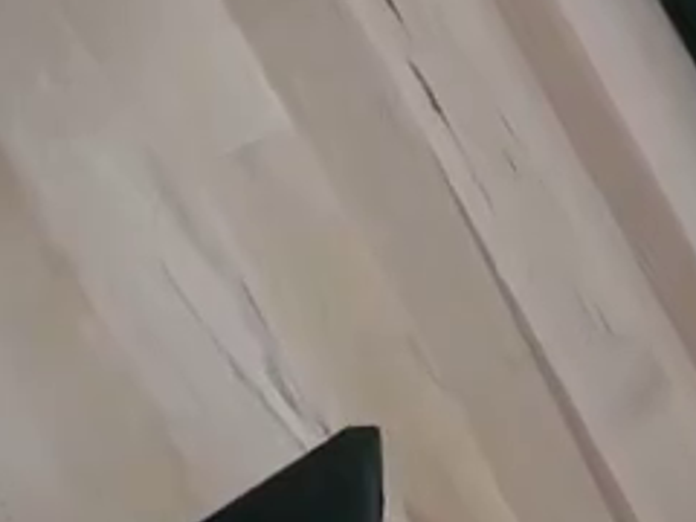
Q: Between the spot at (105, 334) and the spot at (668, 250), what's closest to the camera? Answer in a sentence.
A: Between the spot at (105, 334) and the spot at (668, 250), the lens is nearest to the spot at (105, 334).
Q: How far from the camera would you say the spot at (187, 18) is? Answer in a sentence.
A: The image puts the spot at (187, 18) at a depth of 341 millimetres.
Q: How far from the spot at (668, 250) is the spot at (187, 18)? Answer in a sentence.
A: The 3D distance between the spot at (187, 18) and the spot at (668, 250) comes to 207 millimetres.
